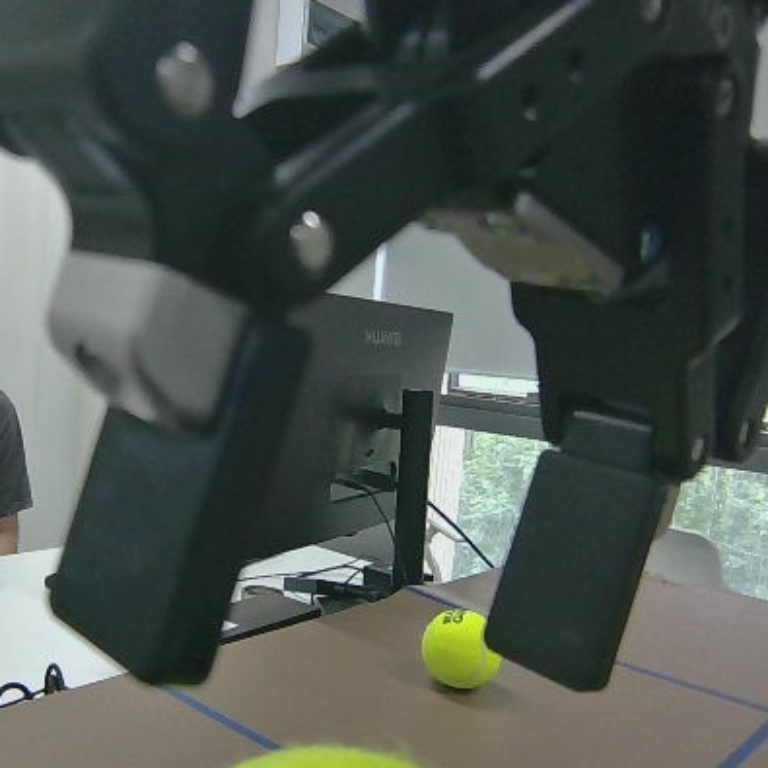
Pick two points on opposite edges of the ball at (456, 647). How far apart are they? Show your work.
Actual span ≈ 6.5 cm
Edge pixels: (443, 613), (473, 687)
Span in pixels = √((473 - 443)² + (687 - 613)²) = 80 px
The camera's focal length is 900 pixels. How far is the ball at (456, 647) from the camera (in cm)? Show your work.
Distance from the camera = focal length × actual span / span in pixels = 900 × 6.5 / 80 = 73.1 cm
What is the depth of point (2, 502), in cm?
172.5
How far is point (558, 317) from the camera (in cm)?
16.0
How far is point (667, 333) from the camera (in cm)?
14.6
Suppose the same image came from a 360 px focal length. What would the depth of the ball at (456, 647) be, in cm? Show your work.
Distance from the camera = focal length × actual span / span in pixels = 360 × 6.5 / 80 = 29.2 cm
